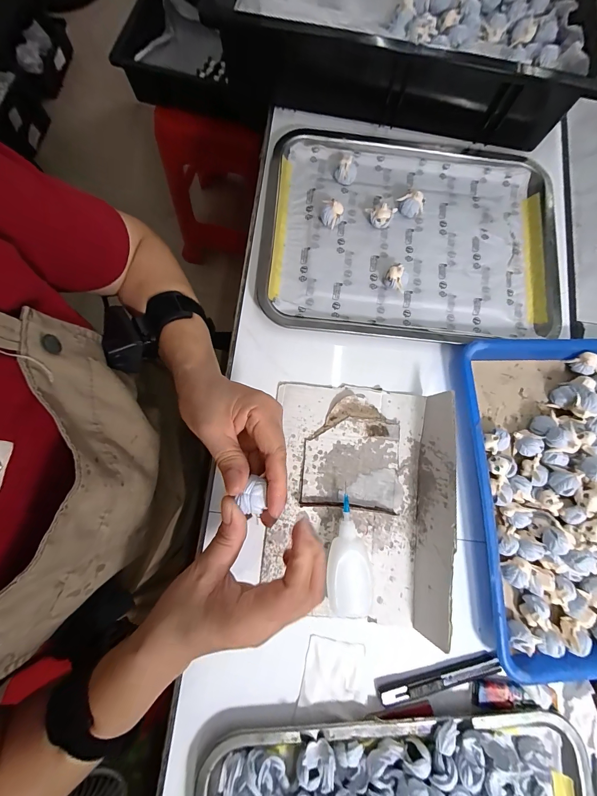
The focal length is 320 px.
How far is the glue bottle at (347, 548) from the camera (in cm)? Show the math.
Opposite edges: (347, 495), (347, 618)
Physical span ≈ 12.1 cm
Span in the image = 618 - 495 = 123 px
Distance from the camera = focal length * physical span / span in the image = 320 * 12.1 / 123 = 31.5 cm
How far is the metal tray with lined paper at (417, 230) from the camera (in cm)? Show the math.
Opposite edges: (262, 226), (558, 258)
Physical span ≈ 37.2 cm
Span in the image = sqrt((558 - 262)^2 + (258 - 226)^2) = 298 px
Distance from the camera = focal length * physical span / span in the image = 320 * 37.2 / 298 = 39.9 cm
